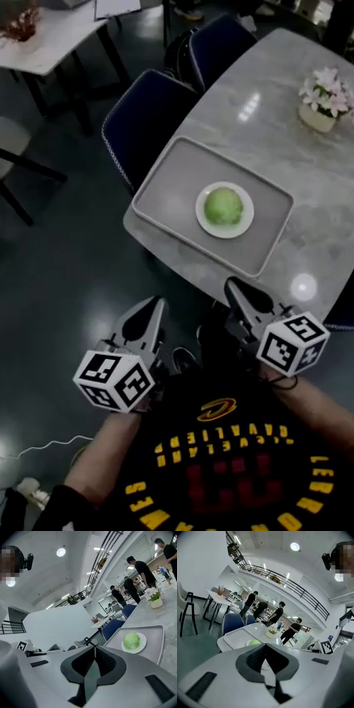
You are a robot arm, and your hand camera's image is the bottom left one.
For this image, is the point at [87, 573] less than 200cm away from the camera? No.
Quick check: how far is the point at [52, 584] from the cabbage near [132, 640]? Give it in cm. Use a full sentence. The point at [52, 584] and the cabbage near [132, 640] sit about 581.3cm from each other.
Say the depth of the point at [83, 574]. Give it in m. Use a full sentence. The point at [83, 574] appears at a camera distance of 3.785m.
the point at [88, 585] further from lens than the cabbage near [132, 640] Yes.
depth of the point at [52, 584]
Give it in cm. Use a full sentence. The estimated depth of the point at [52, 584] from the camera is 368.8cm.
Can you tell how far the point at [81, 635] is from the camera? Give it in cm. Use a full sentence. From the viewpoint of this photo, the point at [81, 635] is 276.5cm away.
